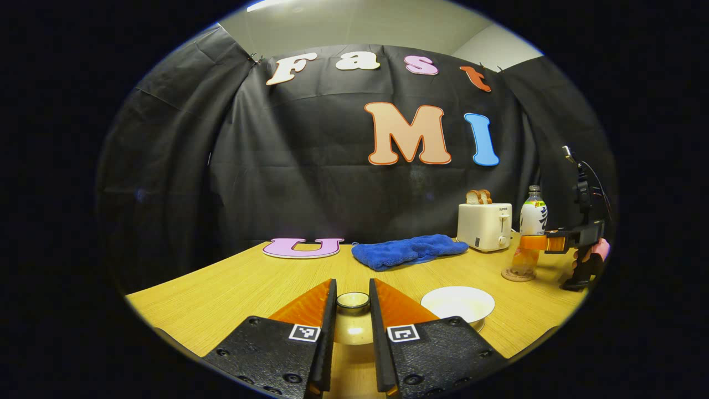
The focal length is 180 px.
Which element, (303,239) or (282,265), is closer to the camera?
(282,265)

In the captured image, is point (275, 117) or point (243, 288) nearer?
point (243, 288)

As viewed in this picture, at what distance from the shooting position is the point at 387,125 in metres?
0.662

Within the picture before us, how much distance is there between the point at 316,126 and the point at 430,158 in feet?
1.622

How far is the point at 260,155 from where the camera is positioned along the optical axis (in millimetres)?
660

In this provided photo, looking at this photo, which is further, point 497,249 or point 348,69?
point 348,69

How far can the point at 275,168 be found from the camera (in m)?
0.664

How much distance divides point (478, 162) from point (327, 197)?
682 millimetres

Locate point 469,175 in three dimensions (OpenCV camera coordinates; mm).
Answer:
(504, -127, 656)

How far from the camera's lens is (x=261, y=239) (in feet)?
2.172

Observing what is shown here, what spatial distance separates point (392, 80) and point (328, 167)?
1.965 ft

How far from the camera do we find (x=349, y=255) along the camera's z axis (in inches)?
20.52

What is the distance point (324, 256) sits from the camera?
1.631 ft

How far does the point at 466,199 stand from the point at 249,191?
34.80 inches

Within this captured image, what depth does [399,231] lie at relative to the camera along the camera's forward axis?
2.254 feet

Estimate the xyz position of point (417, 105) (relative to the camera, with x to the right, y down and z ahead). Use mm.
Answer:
(286, -496, 664)

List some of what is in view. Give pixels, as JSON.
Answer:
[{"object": "small round lid", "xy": [353, 300]}, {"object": "saucer", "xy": [457, 303]}]

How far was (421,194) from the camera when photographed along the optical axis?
67.7 cm
